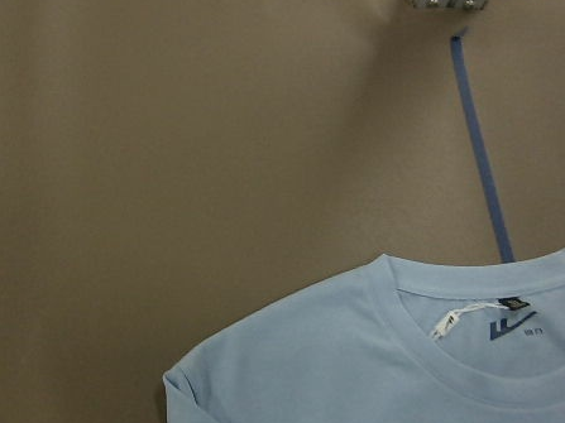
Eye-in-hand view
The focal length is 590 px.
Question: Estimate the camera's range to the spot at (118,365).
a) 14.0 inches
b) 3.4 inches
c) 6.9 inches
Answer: a) 14.0 inches

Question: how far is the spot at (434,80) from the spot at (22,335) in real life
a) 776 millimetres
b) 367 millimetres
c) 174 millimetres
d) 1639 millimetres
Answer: b) 367 millimetres

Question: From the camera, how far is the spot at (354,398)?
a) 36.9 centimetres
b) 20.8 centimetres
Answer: a) 36.9 centimetres

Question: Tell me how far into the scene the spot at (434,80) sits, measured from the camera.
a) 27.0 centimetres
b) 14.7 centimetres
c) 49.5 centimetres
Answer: c) 49.5 centimetres

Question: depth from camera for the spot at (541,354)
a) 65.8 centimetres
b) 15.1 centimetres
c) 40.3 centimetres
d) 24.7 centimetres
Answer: c) 40.3 centimetres

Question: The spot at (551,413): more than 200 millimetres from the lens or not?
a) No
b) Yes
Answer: b) Yes

